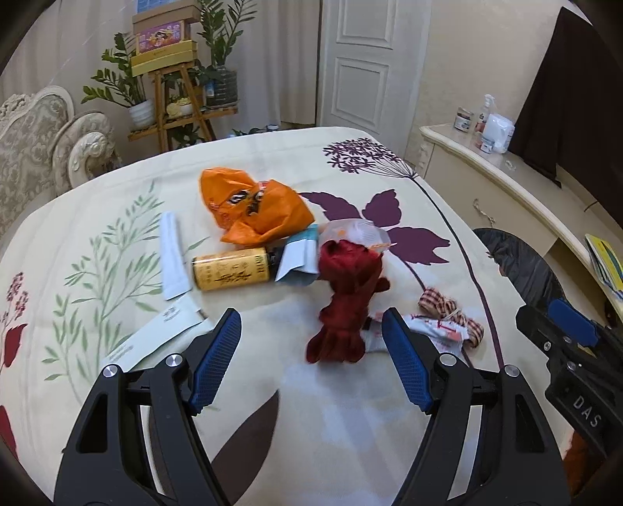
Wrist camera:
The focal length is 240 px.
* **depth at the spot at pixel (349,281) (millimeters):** 111
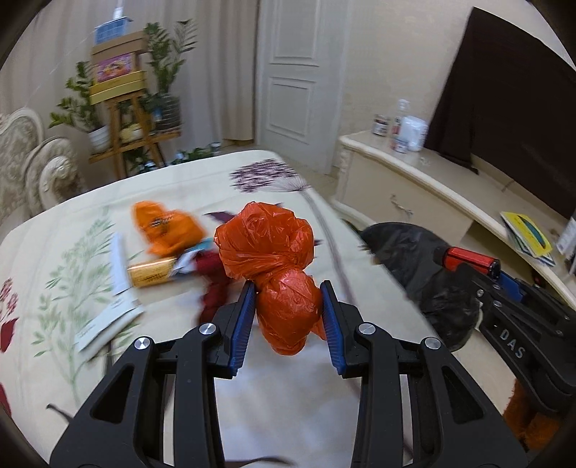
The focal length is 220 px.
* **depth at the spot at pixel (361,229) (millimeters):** 1067
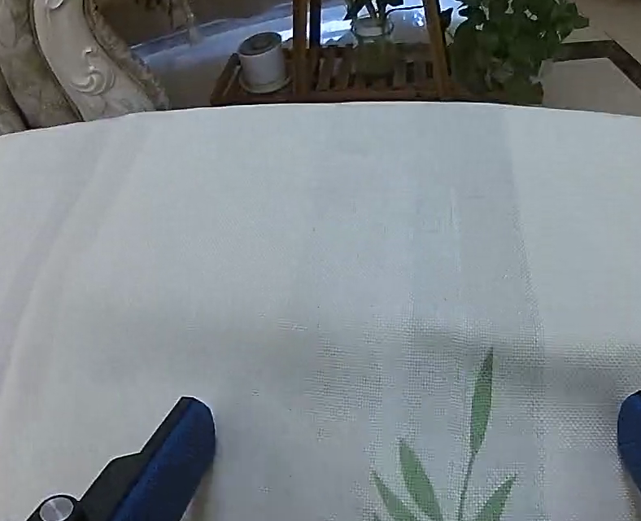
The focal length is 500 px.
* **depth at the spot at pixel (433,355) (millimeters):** 116
